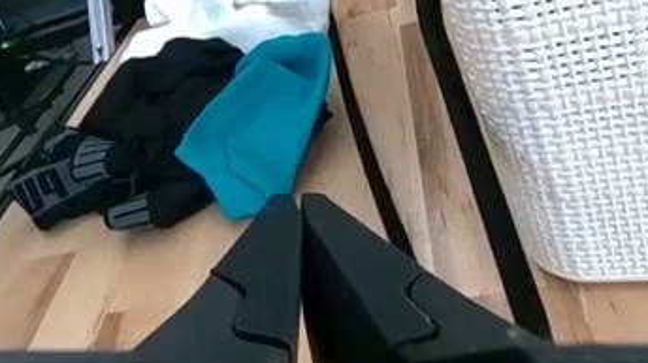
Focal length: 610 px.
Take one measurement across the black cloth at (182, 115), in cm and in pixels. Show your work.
True span ≈ 15.5 cm
Opposite edges: (93, 211), (241, 53)
Apparent span = √((241 − 93)² + (211 − 53)²) = 216 px
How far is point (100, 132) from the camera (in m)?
0.420
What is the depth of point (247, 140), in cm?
37.9
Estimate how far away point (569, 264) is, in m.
0.235
